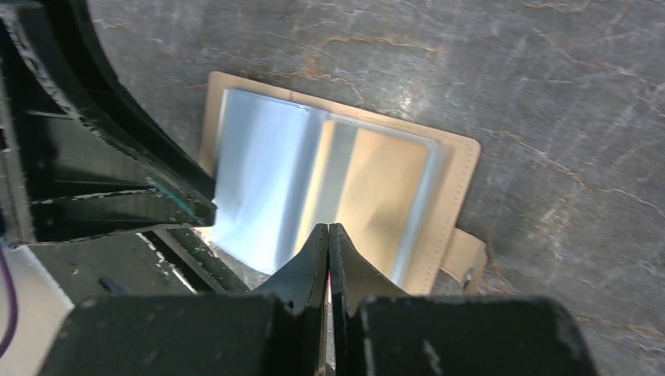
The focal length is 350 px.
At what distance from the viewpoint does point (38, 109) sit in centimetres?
13.7

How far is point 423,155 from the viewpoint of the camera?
0.548 feet

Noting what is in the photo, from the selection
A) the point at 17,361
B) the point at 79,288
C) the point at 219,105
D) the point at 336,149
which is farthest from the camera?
the point at 17,361

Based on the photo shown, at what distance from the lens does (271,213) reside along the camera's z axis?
19.8 centimetres

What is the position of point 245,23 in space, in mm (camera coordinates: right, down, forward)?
(-51, -96, 206)

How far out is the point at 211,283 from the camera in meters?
0.255

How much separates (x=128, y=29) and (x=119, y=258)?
0.568 feet

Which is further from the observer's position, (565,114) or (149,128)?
(149,128)

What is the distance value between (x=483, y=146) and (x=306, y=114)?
0.087 meters

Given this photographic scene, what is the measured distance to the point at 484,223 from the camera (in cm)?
15.9

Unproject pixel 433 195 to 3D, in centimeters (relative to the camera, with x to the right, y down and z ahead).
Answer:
(4.8, 0.4, 16.7)

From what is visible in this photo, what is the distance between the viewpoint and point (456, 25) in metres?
0.156

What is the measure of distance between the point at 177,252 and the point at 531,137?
242 millimetres

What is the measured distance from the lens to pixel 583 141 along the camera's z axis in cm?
13.9

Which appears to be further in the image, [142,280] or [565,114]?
[142,280]

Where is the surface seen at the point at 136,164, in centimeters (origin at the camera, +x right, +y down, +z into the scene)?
(-9.1, -1.1, 16.3)

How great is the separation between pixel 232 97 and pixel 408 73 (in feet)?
0.333

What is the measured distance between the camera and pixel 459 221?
0.164 meters

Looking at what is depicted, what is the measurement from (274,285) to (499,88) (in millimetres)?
128

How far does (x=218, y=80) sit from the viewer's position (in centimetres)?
21.9

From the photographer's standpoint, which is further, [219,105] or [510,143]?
[219,105]

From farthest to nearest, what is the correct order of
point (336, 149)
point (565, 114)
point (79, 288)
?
point (79, 288) > point (336, 149) > point (565, 114)

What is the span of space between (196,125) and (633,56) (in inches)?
8.83
